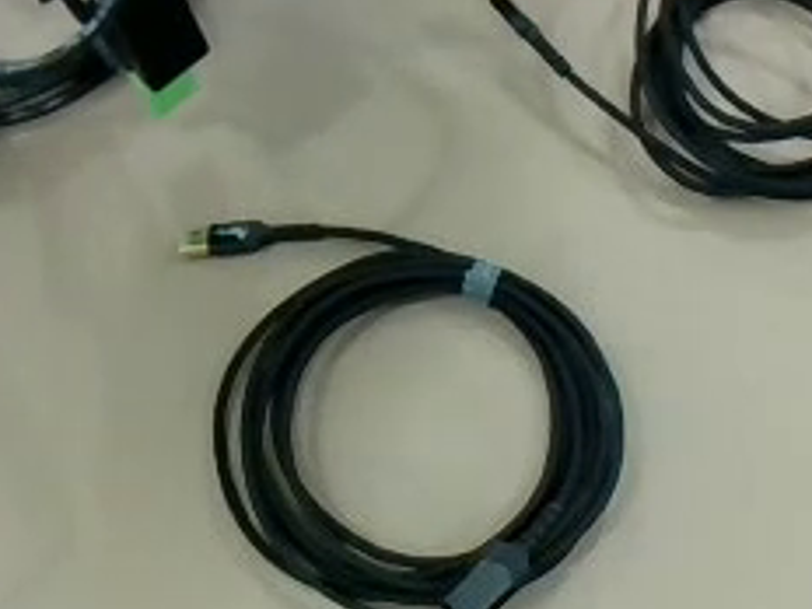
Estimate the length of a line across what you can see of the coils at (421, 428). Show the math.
True size: about 15.4 cm
Edges: (215, 428), (621, 428)
Size in pixels = 621 - 215 = 406 px
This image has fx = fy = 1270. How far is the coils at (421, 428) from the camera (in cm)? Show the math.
Depth = focal length * true size / size in pixels = 1270 * 15.4 / 406 = 48.2 cm
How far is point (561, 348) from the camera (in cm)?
47.1
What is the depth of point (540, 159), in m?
0.510
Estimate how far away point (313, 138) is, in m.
0.517
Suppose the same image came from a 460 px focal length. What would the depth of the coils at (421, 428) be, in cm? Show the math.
Depth = focal length * true size / size in pixels = 460 * 15.4 / 406 = 17.4 cm
